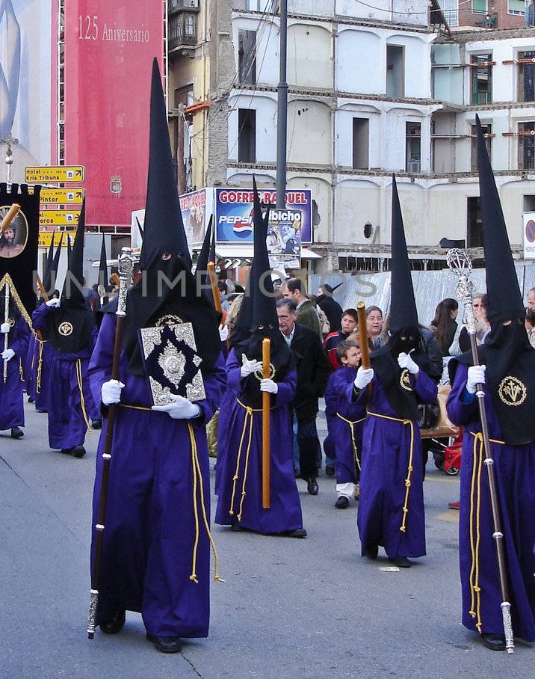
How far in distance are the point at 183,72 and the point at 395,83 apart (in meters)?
9.92

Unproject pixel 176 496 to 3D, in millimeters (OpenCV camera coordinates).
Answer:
(-499, 862, 7148)

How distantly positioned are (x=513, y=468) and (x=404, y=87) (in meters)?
45.6

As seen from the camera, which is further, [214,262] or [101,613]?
[214,262]

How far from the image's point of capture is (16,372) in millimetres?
16676

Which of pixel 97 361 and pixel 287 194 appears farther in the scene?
pixel 287 194

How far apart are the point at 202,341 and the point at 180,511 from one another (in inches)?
38.9

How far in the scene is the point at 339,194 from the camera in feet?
162

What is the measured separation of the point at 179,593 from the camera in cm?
704

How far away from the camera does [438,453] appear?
1468cm

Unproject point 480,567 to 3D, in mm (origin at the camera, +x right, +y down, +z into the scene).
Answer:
(1174, 1257, 7318)

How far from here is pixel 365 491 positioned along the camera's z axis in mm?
9452

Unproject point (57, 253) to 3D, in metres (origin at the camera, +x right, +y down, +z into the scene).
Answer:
(-3.57, -1.45, 21.82)

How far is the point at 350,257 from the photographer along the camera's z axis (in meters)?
49.2

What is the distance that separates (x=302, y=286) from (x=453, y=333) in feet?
12.0

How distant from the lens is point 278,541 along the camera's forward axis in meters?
10.5

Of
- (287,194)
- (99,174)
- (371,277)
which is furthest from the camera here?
(99,174)

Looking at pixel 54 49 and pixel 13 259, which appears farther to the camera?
pixel 54 49

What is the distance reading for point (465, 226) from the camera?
5150cm

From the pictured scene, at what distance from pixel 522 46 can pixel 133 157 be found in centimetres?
2005

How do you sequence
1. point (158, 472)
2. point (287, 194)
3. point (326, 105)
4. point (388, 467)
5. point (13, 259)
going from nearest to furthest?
point (158, 472), point (388, 467), point (13, 259), point (287, 194), point (326, 105)

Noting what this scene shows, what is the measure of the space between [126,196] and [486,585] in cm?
3483

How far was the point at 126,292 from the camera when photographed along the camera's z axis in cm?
755
